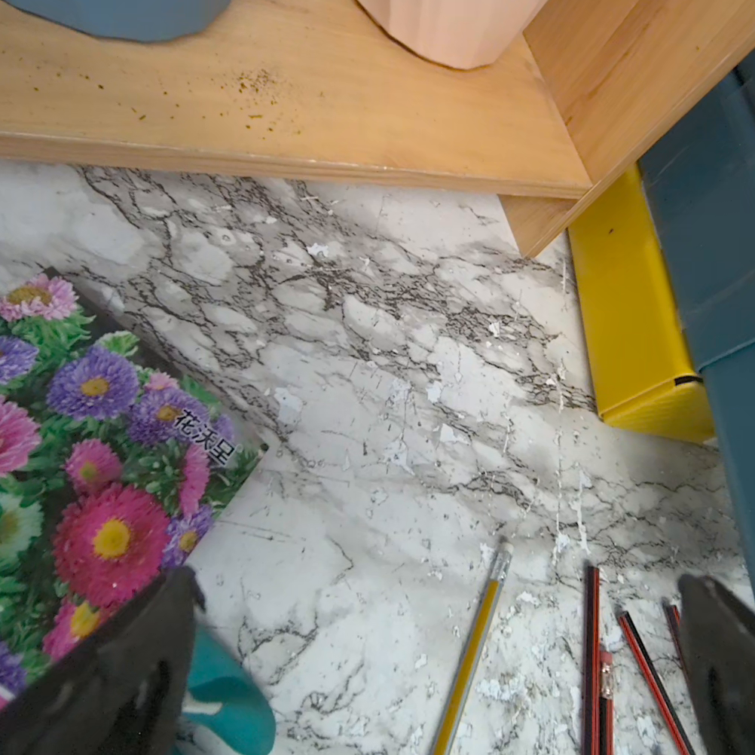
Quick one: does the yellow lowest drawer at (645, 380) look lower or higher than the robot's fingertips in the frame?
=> The yellow lowest drawer at (645, 380) is higher in the frame.
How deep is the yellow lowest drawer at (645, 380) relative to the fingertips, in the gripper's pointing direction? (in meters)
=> 0.183 meters.
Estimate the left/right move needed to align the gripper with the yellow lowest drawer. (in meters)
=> About 0.122 meters to the right, I think.
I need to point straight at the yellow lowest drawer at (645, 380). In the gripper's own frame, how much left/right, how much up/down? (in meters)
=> Go 0.122 meters to the right and 0.077 meters down.
